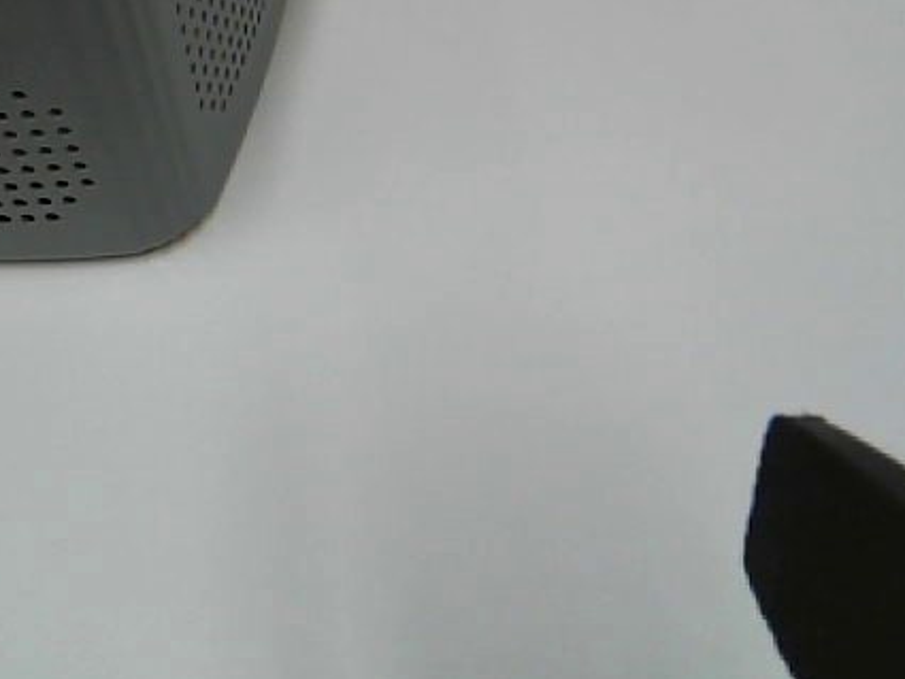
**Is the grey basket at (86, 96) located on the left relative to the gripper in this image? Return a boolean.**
True

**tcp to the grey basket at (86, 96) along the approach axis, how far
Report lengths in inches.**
Estimated 10.8 inches.

